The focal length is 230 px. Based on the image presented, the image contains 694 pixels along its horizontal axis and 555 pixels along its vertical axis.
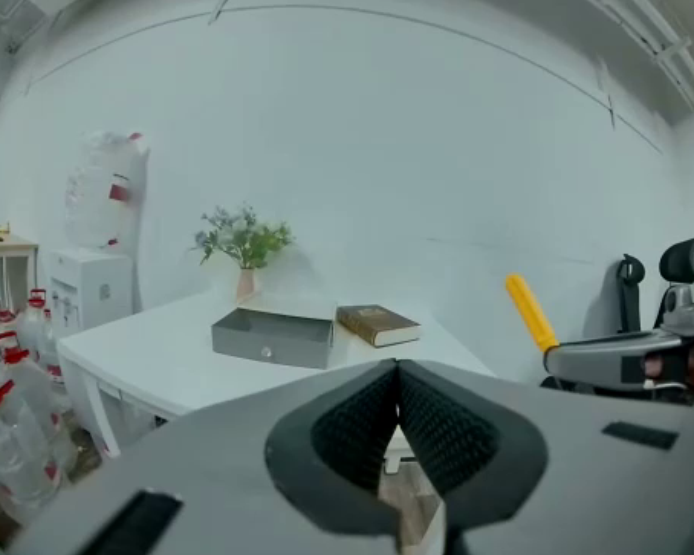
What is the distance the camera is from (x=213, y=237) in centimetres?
66.7

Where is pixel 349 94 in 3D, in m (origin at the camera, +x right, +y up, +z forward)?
(-0.022, 0.748, 0.779)

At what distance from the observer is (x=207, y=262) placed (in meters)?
0.897

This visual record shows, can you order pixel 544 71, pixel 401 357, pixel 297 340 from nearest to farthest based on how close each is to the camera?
pixel 297 340
pixel 401 357
pixel 544 71

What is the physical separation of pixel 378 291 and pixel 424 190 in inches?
17.15

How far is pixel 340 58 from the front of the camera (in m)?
0.758

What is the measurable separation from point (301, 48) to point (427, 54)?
0.589 meters

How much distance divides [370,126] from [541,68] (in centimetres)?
115.3

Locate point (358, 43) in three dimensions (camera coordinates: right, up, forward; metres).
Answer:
(-0.004, 1.050, 0.741)

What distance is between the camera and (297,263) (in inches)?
34.56

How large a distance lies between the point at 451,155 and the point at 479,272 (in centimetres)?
51.3

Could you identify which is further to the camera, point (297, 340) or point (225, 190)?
point (225, 190)

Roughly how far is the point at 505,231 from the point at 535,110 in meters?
0.708

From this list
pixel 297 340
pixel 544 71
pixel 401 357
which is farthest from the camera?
pixel 544 71

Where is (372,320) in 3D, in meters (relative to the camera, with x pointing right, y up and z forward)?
(0.069, -0.122, 0.653)

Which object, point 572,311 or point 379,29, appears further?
point 572,311

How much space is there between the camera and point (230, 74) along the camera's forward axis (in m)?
0.789

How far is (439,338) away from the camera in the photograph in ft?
2.222

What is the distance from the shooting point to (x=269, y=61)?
0.773 metres

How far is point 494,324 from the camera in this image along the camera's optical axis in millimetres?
882

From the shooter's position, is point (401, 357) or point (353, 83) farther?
point (353, 83)

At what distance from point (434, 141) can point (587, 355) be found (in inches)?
36.98

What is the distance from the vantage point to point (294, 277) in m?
0.885
